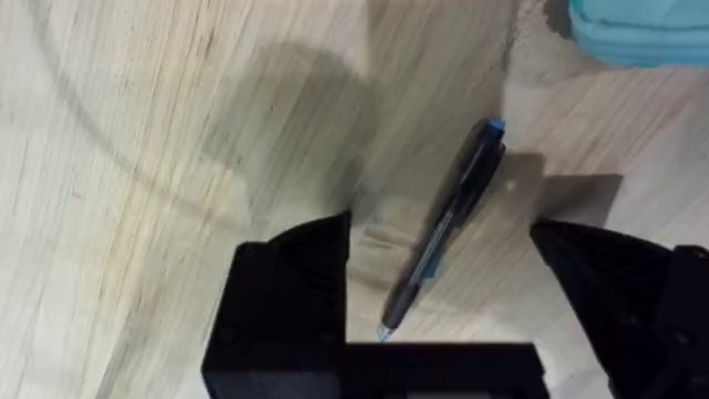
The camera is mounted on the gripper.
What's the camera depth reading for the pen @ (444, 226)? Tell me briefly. Around 201 mm.
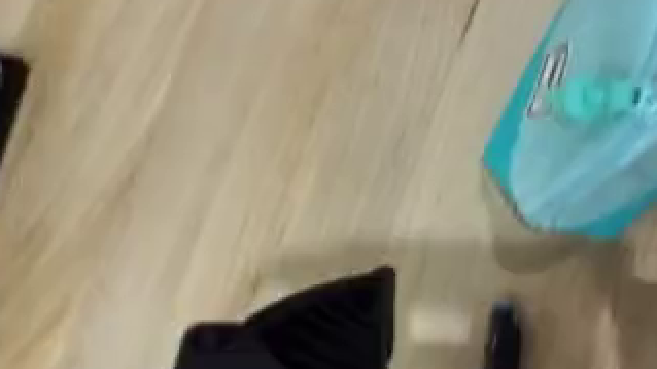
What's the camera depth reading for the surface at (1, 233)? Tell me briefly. Around 411 mm.
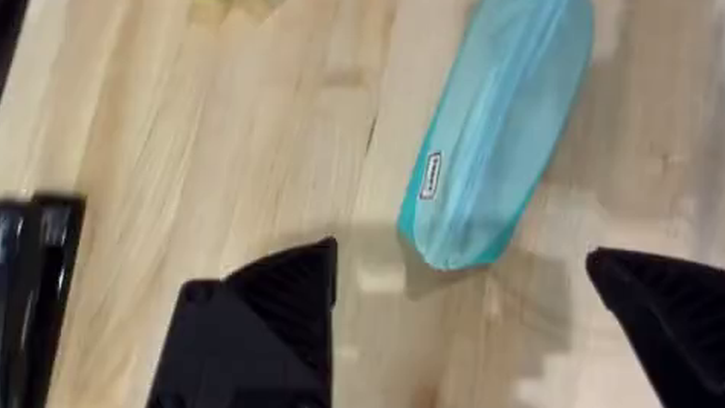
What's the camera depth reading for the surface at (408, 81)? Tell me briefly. Around 434 mm.
